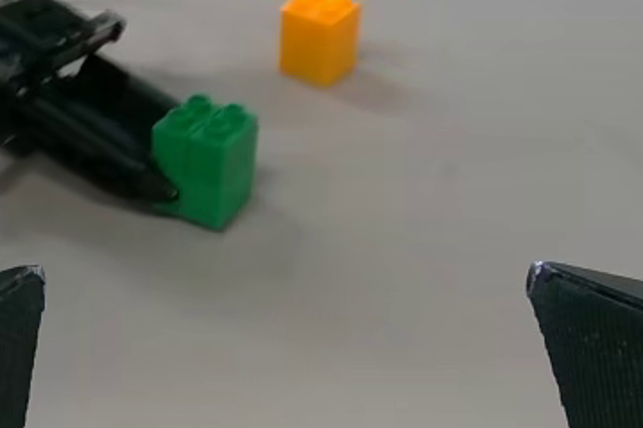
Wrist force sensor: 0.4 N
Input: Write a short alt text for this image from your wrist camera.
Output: A green toy block touches a black gripper-like device on a pale surface, with a yellow-orange block farther back.
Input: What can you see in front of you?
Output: I see a pale grey surface with a green toy block beside a black mechanical device at the left, a yellow-orange block near the top, and the dark tips of my own gripper at the lower edges.
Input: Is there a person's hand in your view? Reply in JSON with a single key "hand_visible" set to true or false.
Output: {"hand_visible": false}
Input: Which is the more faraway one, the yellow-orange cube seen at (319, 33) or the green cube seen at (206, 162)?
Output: yellow-orange cube
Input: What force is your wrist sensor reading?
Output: My wrist force sensor reads 0.4 N.
